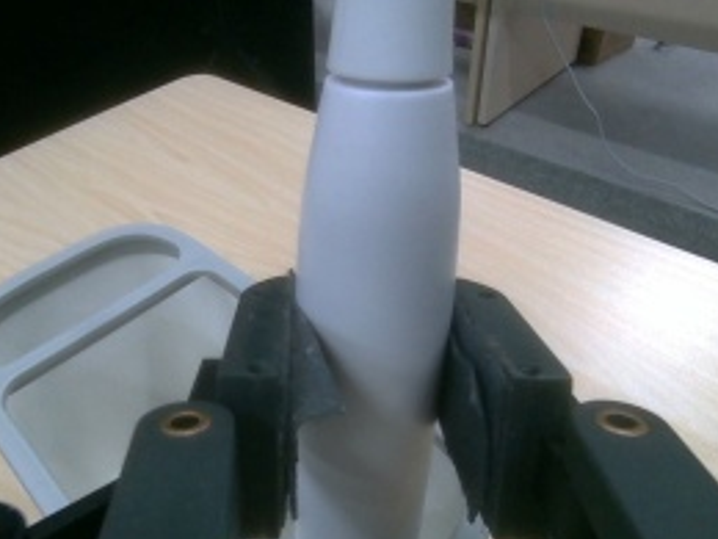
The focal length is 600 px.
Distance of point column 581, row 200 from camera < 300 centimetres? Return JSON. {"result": true}
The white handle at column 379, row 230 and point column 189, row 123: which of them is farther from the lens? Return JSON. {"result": "point column 189, row 123"}
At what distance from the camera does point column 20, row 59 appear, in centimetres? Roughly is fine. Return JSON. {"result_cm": 64}
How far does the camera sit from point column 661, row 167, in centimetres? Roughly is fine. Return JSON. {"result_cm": 152}
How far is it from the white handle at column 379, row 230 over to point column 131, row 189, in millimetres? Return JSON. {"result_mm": 373}
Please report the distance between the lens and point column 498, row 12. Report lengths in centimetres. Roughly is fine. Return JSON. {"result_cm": 149}
